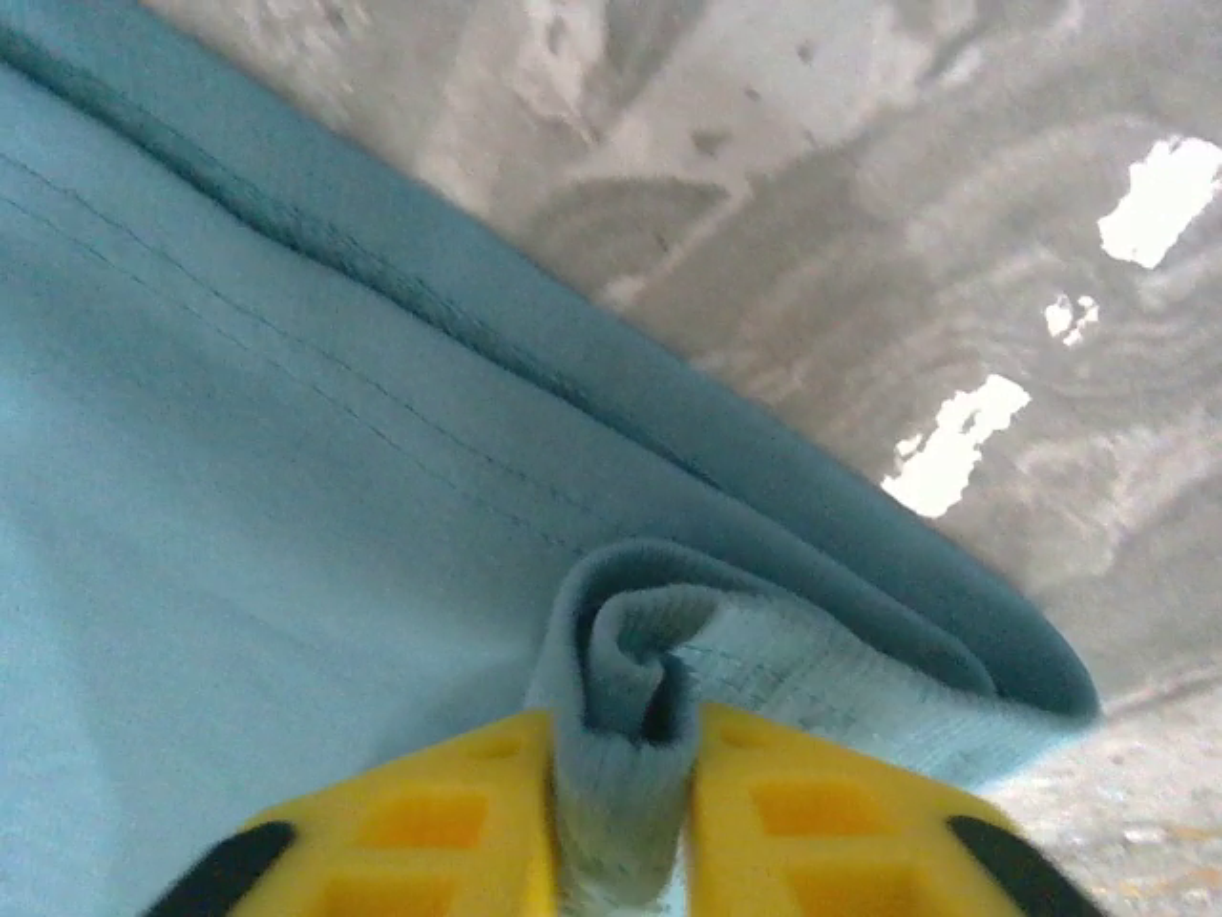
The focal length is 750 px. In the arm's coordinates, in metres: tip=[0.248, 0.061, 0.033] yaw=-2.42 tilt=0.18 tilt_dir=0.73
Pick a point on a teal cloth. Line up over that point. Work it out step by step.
Teal cloth: at (333, 463)
Spot straight below the gripper: (622, 741)
Gap right in the picture ≈ -0.044 m
Gap up in the picture ≈ 0.028 m
Picture right, in the arm's axes = (cos(yaw), sin(yaw)) = (cos(-2.42), sin(-2.42)) = (-0.751, -0.661)
Picture up, in the arm's axes = (-sin(yaw), cos(yaw)) = (0.661, -0.751)
Move = gap right × picture right + gap up × picture up = -0.044 × (-0.751, -0.661) + 0.028 × (0.661, -0.751) = (0.052, 0.008) m
Goal = tip + move = (0.248, 0.061) + (0.052, 0.008) = (0.300, 0.069) m
Length of the move = √(0.052² + 0.008²) = 0.053 m
Lined up to begin with (within 0.02 m)? 0.053 ≥ 0.02, so no
